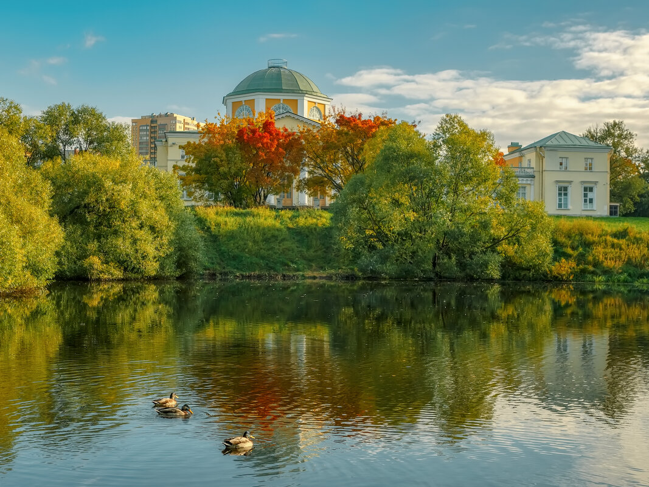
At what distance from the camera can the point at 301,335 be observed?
21.5 meters

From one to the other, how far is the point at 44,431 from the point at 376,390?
619cm

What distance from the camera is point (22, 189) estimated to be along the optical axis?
33.7 metres

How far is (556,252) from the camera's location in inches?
1937

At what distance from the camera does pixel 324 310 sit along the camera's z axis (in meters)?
28.8

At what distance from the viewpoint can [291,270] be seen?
168 ft

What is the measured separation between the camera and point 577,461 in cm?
973

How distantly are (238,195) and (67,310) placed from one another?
34.1m

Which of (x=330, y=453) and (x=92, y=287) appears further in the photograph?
(x=92, y=287)

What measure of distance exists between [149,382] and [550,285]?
3507 centimetres

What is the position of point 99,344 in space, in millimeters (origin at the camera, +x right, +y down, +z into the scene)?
(-6157, 2754, 18928)

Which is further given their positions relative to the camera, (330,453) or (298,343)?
(298,343)

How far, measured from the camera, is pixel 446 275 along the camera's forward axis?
150ft

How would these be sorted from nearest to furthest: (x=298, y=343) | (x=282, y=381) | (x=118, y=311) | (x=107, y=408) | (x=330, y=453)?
(x=330, y=453) < (x=107, y=408) < (x=282, y=381) < (x=298, y=343) < (x=118, y=311)

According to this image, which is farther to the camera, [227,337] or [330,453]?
[227,337]

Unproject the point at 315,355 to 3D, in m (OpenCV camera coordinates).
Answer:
(-0.22, 2.86, 17.80)

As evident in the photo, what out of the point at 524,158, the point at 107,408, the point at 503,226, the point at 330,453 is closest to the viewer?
the point at 330,453

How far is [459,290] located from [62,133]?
40058 mm

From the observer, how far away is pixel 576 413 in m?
12.3

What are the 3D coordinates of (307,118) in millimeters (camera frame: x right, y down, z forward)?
(-1862, -13646, 75795)

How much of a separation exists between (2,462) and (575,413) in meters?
9.25

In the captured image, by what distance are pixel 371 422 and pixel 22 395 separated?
21.5ft

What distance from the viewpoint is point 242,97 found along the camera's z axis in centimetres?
7927
